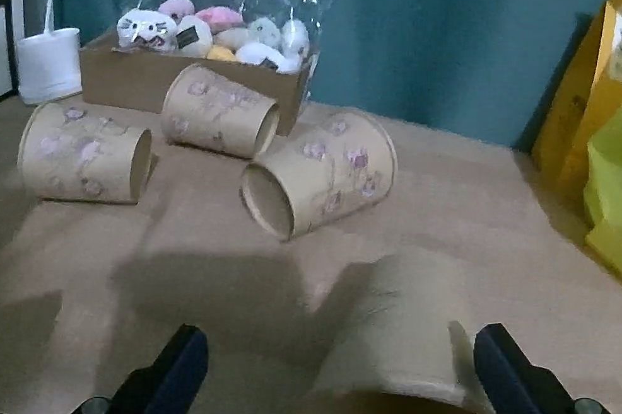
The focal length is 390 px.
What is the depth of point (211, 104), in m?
0.282
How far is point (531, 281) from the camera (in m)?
0.251
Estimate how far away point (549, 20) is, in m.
0.333
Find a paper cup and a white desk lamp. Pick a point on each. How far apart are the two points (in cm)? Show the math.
Paper cup: pixel (340, 169), depth ≈ 23.2 cm
White desk lamp: pixel (50, 55), depth ≈ 35.6 cm
Gap in the image plane ≈ 41.0 cm
Depth gap = 35.6 − 23.2 = 12.4 cm
Total distance = √(gap in the image plane² + depth gap²) = √(41.0² + 12.4²) = 42.8 cm
